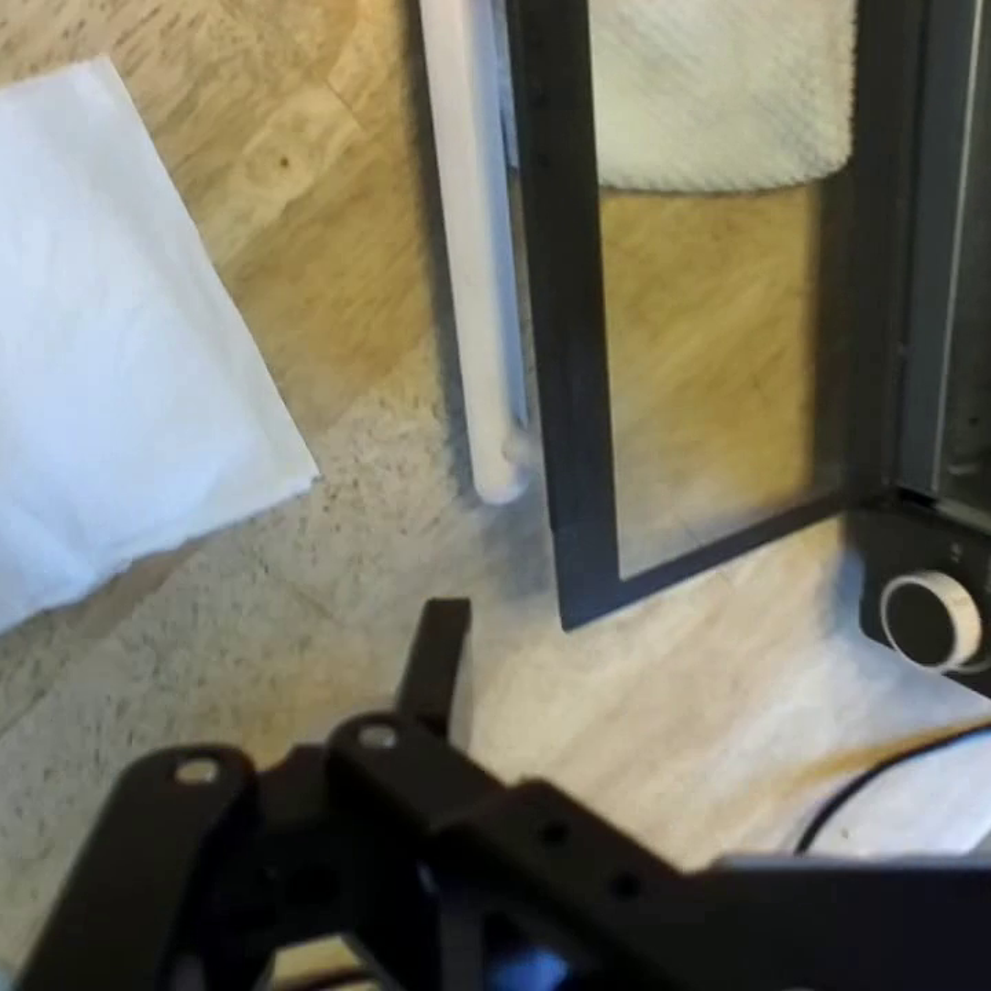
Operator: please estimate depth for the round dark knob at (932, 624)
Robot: 16.6 in
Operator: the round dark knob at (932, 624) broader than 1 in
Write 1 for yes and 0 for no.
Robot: 1
